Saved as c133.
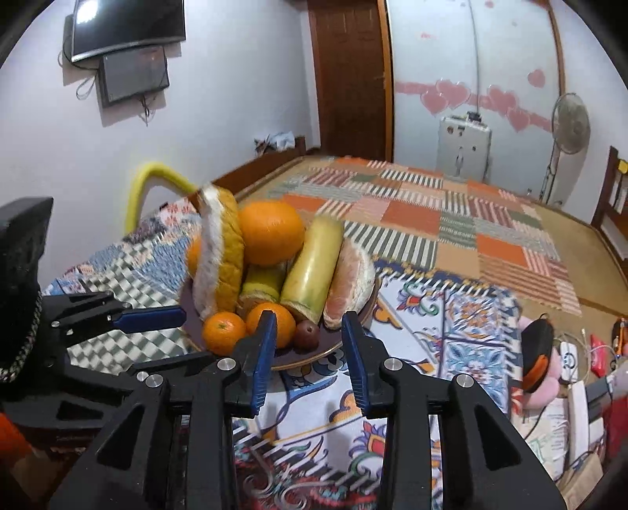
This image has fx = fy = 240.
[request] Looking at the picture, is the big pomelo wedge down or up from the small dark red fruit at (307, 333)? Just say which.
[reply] up
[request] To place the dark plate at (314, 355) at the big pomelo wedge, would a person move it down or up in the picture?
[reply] up
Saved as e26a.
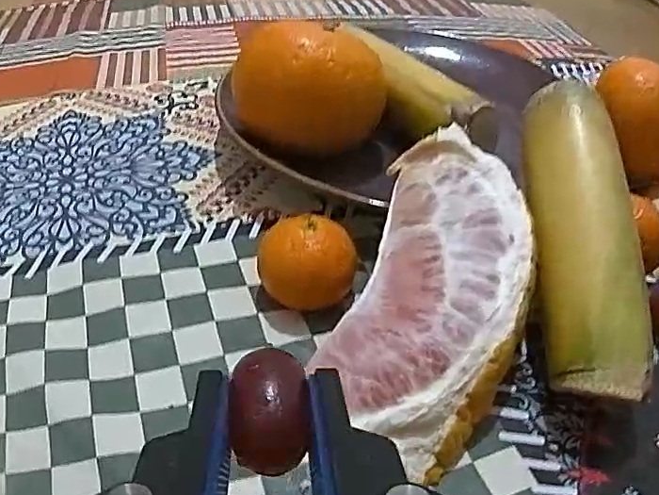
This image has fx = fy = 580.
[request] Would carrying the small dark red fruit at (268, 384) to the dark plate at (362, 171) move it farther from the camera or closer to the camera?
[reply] farther
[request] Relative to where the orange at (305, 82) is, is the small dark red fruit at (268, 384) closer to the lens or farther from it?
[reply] closer
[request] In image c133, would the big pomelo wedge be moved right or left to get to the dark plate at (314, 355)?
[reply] right
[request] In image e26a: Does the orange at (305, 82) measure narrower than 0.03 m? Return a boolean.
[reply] false
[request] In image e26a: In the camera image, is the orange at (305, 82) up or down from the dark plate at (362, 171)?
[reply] up
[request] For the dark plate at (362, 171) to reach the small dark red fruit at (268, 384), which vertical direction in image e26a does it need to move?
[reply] down
